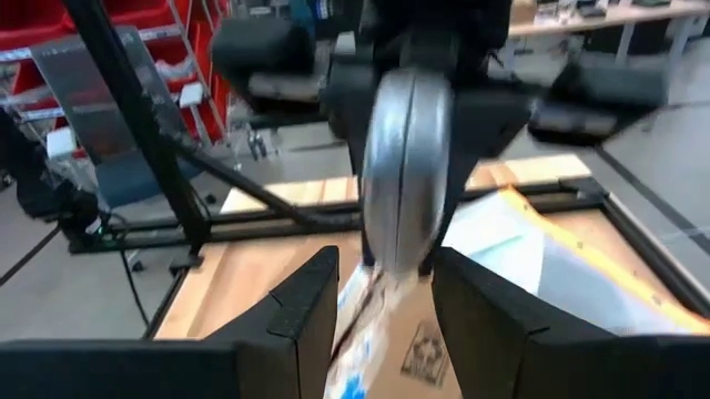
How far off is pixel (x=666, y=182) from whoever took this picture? 1961 millimetres.
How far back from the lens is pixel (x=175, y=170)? 593 millimetres.
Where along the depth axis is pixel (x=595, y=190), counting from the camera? 620 millimetres.
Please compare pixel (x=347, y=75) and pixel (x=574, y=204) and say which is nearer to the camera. Pixel (x=347, y=75).
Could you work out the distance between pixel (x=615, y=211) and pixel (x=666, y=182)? 1904 millimetres.
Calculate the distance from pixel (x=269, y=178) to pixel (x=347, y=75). 2305 millimetres.
